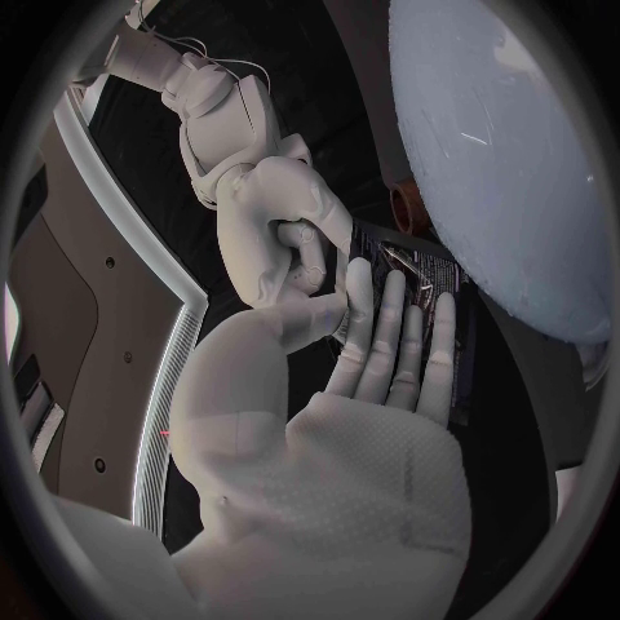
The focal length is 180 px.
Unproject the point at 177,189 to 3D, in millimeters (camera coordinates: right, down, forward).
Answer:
(-941, -695, 911)

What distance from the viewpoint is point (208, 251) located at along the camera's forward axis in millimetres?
1264

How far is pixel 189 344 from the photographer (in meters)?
1.27

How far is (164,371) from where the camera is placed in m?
1.02

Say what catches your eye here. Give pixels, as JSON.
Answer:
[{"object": "dark packet", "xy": [411, 268]}]

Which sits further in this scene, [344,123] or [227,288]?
[227,288]

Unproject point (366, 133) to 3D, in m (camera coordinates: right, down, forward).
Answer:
(0.322, -0.820, 0.777)

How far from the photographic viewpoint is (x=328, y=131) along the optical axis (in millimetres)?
783

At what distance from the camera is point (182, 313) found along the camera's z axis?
1.27 metres

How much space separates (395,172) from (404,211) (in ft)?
0.79

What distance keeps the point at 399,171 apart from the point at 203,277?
163.8 cm

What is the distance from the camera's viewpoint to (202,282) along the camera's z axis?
1.50 m

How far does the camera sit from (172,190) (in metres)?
0.91

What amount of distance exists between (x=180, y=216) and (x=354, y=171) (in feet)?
4.21

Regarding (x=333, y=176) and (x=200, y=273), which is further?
(x=200, y=273)

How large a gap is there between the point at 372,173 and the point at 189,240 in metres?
1.43

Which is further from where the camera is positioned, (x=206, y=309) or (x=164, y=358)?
(x=206, y=309)

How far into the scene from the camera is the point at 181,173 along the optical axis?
0.85 metres
